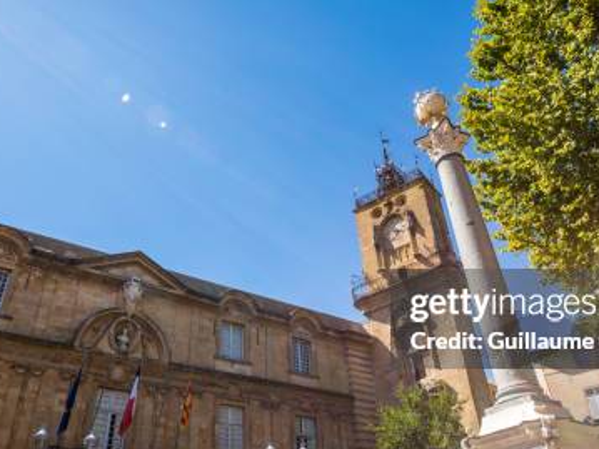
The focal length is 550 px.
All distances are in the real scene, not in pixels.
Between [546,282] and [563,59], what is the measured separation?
19.9 feet

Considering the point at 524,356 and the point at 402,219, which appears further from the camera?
the point at 402,219

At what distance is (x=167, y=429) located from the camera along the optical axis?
61.6 ft

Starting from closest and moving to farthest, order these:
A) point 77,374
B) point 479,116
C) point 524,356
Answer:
point 524,356
point 479,116
point 77,374

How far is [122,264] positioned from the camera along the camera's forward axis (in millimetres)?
20979

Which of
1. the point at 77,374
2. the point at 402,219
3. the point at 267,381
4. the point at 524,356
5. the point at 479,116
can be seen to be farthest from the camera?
the point at 402,219

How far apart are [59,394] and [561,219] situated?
1519cm

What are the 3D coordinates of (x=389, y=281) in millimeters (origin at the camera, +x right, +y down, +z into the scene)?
(4465, 2791, 27326)

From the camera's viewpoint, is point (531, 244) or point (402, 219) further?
point (402, 219)

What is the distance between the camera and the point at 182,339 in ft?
68.9

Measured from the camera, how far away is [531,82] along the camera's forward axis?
405 inches

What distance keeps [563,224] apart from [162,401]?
560 inches

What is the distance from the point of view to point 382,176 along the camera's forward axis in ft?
106

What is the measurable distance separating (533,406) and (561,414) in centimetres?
46

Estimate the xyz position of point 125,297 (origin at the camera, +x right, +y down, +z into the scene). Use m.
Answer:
(-6.30, 2.65, 20.05)

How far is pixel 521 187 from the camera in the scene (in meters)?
11.7

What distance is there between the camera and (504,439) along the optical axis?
797 cm

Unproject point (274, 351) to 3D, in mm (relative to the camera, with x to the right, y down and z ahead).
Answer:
(-1062, 5372, 23548)

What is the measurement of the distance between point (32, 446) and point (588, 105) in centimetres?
1663

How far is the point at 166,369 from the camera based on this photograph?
19736 mm

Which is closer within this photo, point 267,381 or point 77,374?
point 77,374

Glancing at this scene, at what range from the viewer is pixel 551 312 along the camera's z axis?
1491cm

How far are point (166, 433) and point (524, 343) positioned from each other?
527 inches
